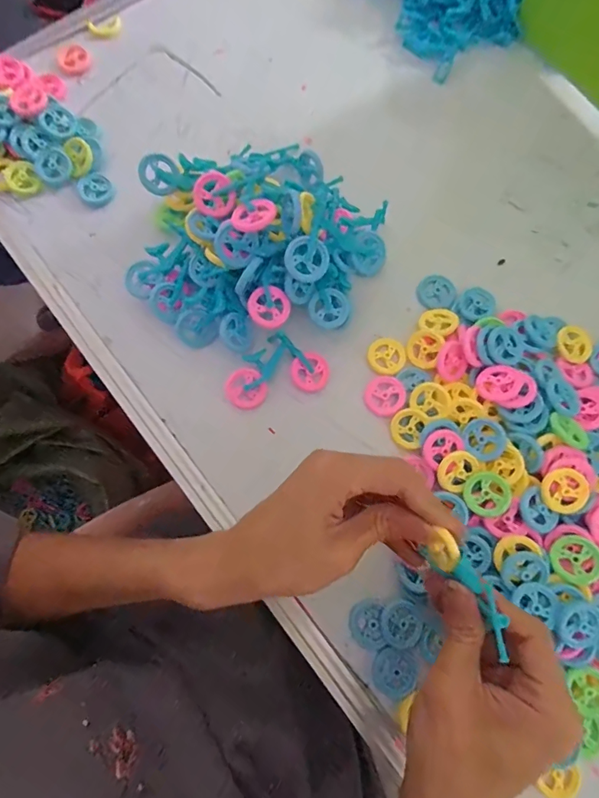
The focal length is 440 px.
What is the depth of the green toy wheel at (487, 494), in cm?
30.2
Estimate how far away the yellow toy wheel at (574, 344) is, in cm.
33.7
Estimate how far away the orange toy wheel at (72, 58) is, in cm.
40.2
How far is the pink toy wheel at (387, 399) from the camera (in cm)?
33.1
